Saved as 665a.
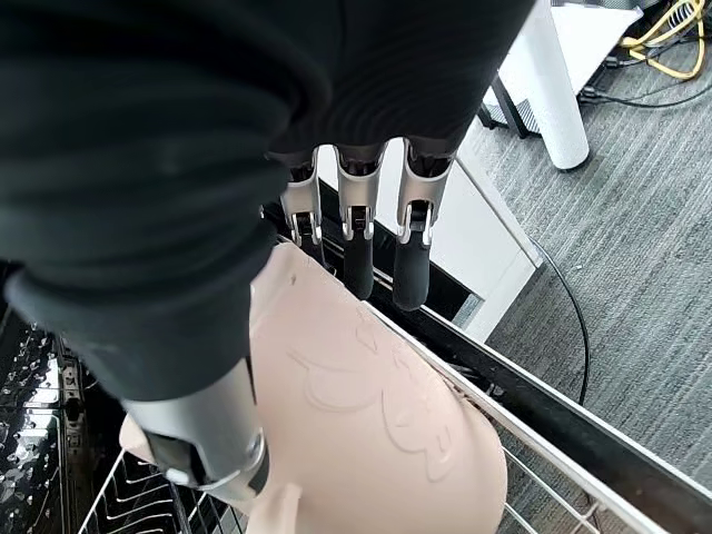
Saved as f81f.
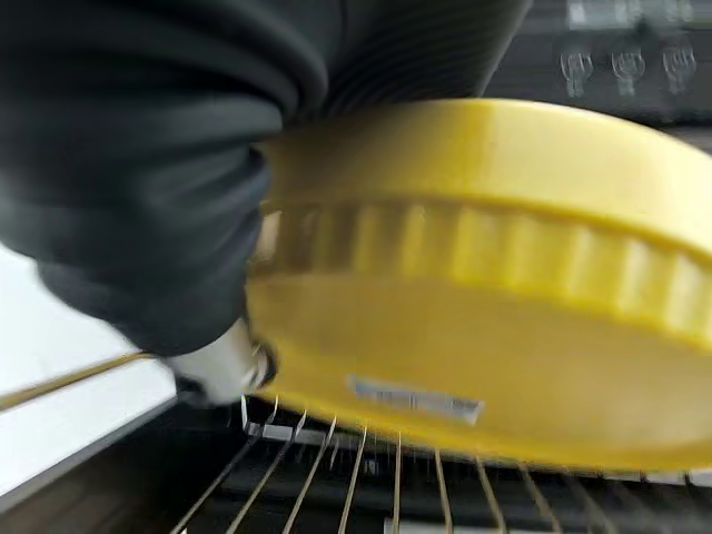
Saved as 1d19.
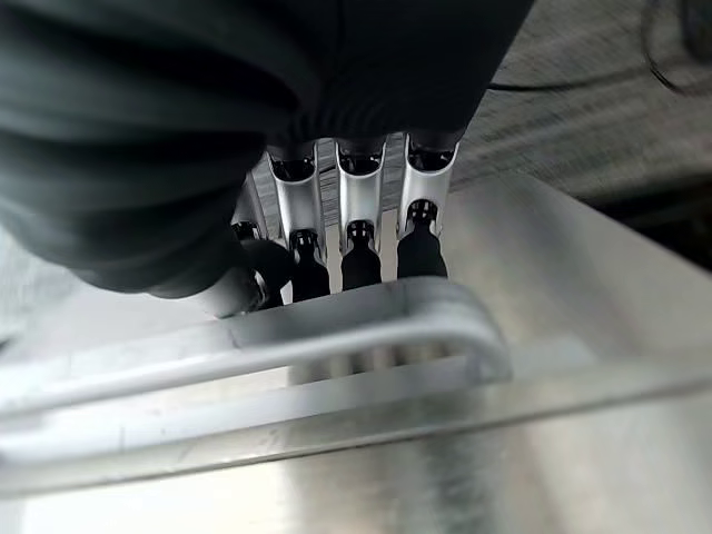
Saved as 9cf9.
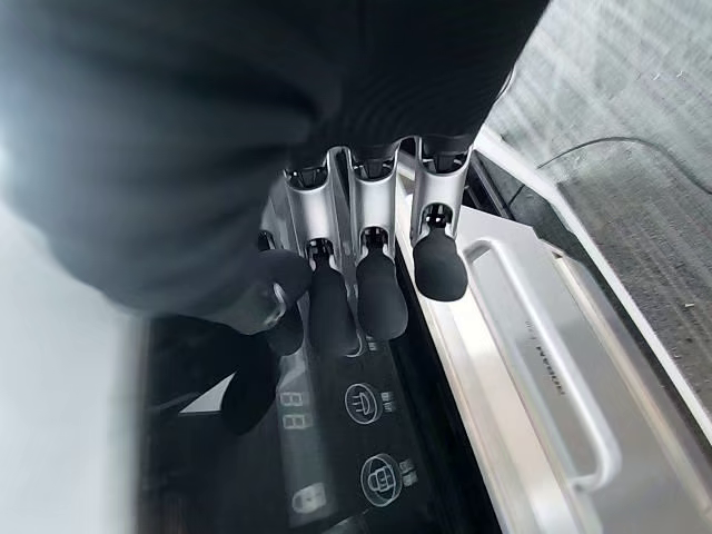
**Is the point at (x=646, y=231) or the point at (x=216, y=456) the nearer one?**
the point at (x=216, y=456)

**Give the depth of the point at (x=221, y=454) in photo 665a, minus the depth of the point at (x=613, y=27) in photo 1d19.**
-0.386 m

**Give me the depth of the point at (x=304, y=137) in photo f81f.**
about 0.081 m

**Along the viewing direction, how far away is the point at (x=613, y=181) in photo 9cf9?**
about 0.688 m

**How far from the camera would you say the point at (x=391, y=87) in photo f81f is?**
about 0.074 m

